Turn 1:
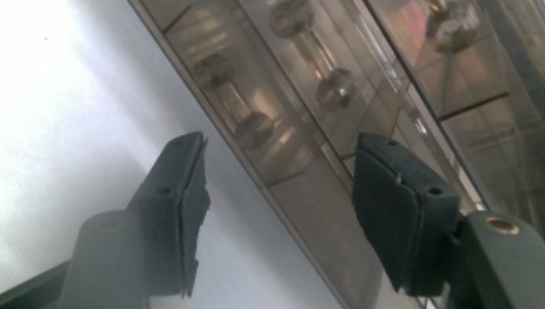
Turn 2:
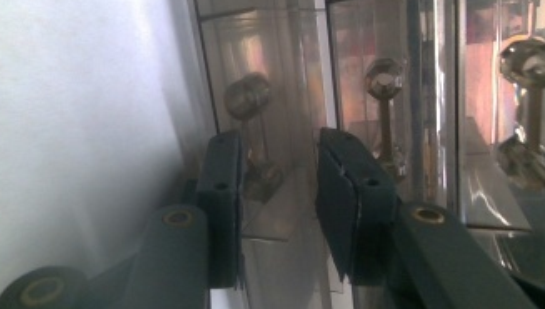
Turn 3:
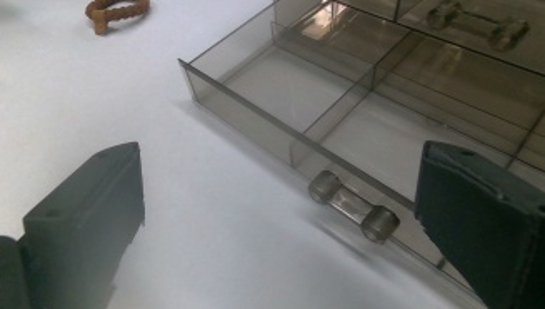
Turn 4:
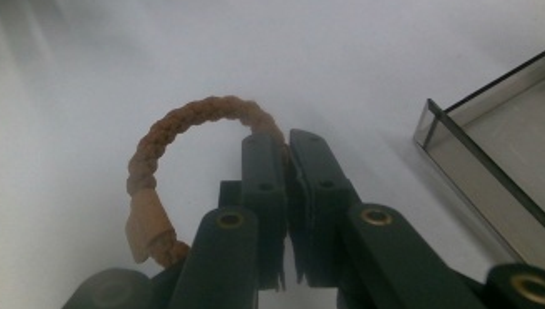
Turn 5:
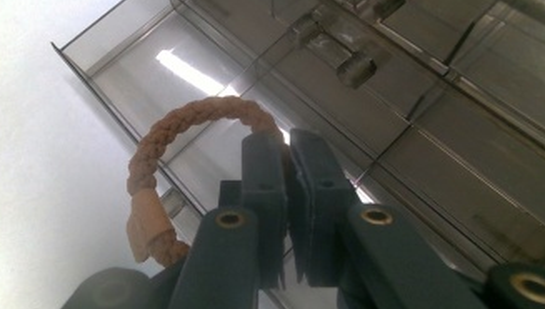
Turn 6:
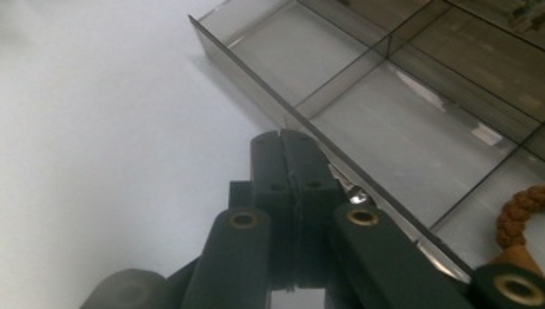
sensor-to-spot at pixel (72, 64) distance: 8.9 inches
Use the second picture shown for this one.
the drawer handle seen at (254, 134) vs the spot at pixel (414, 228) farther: the drawer handle seen at (254, 134)
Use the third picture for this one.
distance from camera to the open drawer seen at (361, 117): 7.5 inches
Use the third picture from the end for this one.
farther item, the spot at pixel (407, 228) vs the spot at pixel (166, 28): the spot at pixel (166, 28)
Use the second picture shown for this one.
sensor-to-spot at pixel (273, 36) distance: 3.8 inches
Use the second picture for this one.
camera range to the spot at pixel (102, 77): 3.0 inches
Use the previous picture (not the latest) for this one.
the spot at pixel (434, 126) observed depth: 6.8 inches
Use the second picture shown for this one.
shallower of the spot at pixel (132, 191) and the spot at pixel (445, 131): the spot at pixel (132, 191)
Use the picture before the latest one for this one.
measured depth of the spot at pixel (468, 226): 6.2 inches
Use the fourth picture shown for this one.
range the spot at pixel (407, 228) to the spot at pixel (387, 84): 4.4 inches
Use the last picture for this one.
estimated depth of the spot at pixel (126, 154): 7.3 inches
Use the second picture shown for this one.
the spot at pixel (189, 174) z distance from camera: 3.6 inches
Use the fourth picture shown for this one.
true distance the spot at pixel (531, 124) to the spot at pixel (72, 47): 9.3 inches
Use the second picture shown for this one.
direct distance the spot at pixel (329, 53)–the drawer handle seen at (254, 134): 1.2 inches
